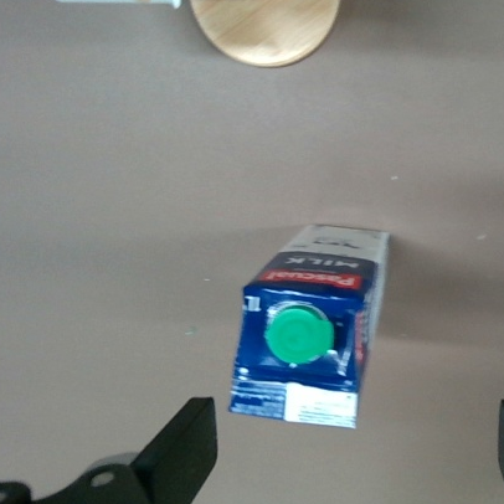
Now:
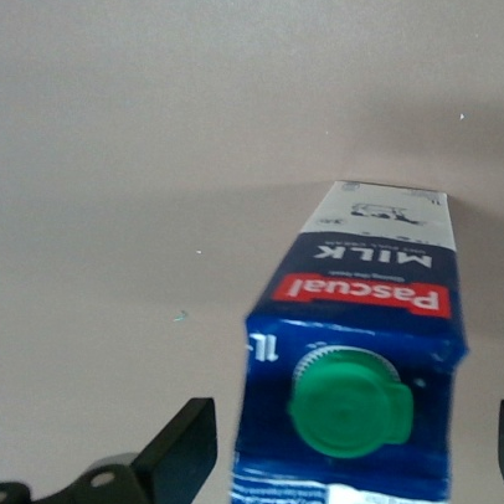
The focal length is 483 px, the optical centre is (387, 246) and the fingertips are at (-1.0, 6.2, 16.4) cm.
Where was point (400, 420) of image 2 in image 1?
[326, 342]
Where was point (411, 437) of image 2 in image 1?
[332, 353]
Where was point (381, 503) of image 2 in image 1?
[318, 395]
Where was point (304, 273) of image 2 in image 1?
[278, 269]
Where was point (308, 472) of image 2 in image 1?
[275, 376]
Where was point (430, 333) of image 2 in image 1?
[345, 296]
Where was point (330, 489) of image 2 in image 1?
[288, 386]
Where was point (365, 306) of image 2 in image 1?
[310, 283]
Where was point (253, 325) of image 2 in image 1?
[246, 292]
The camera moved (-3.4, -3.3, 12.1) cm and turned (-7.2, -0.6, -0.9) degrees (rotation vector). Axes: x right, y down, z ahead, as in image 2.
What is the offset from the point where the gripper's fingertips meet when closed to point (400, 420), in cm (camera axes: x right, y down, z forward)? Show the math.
Same point in image 1: (326, 342)
Lens distortion: small
With the camera's turn undone = (326, 342) rotated by (7.2, 0.6, 0.9) degrees = (331, 279)
Shift in y = 279 − 420 = -141 px
Pixels from centre = 279 − 246 = 33 px
Depth = (focal length × move down − pixels from centre × move ahead) / shift = (483 × (-3.3) − 33 × 12.1) / (-141) = (-1593.9 − 399.3) / (-141) = -1993.2 / (-141) = 14.1 cm
Right of the camera = (x − centre x) × depth / focal length = (400 − 387) × 14.1 / 483 = 0.4 cm
Down from the camera = (y − centre y) × depth / focal length = (420 − 246) × 14.1 / 483 = 5.1 cm
From the fingertips = (right, down, depth) − fingertips = (0.4, 5.1, 14.1) − (-1.0, 6.2, 16.4) = (1.4, -1.1, -2.3) cm
Between the fingers? maybe
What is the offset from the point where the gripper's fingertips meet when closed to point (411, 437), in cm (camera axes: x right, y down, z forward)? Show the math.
Same point in image 1: (332, 353)
Lens distortion: small
With the camera's turn undone = (332, 353) rotated by (7.2, 0.6, 0.9) degrees = (337, 290)
Shift in y = 290 − 437 = -147 px
Pixels from centre = 290 − 246 = 44 px
Depth = (focal length × move down − pixels from centre × move ahead) / shift = (483 × (-3.3) − 44 × 12.1) / (-147) = (-1593.9 − 532.4) / (-147) = -2126.3 / (-147) = 14.5 cm
Right of the camera = (x − centre x) × depth / focal length = (411 − 387) × 14.5 / 483 = 0.7 cm
Down from the camera = (y − centre y) × depth / focal length = (437 − 246) × 14.5 / 483 = 5.7 cm
From the fingertips = (right, down, depth) − fingertips = (0.7, 5.7, 14.5) − (-1.0, 6.2, 16.4) = (1.7, -0.5, -1.9) cm
Between the fingers? yes
